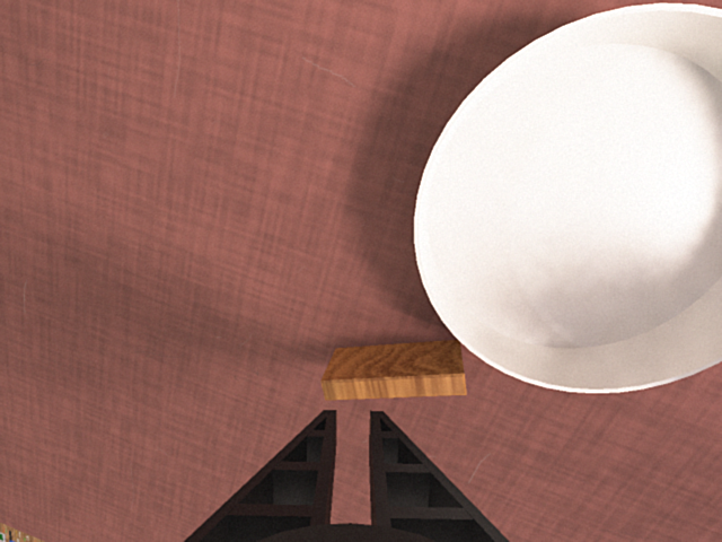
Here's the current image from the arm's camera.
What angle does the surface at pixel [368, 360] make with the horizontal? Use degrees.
90
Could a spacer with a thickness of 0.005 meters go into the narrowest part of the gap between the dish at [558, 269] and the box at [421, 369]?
yep
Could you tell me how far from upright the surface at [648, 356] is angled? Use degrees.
6
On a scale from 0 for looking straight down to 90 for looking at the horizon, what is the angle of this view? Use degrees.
21
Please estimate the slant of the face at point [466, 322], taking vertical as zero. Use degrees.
7
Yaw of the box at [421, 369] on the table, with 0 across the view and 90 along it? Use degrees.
10
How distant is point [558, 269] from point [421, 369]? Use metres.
0.064
